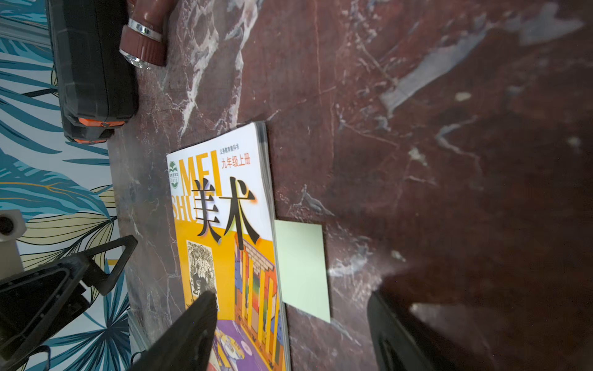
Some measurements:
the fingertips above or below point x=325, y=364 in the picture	Above.
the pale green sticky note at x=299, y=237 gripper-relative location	Right by 0.4 centimetres, up by 0.4 centimetres and forward by 3.6 centimetres.
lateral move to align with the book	Left by 6.2 centimetres.
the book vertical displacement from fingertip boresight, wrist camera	Up by 1.7 centimetres.
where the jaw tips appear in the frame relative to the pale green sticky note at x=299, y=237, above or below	Below.
